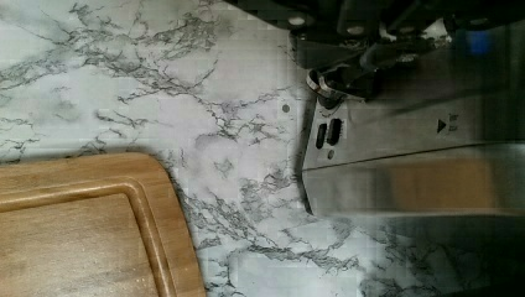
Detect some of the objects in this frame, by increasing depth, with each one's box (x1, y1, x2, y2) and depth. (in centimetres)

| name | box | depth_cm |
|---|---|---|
| silver metal toaster | [302, 24, 525, 217] | 14.7 |
| wooden cutting board | [0, 153, 206, 297] | 21.4 |

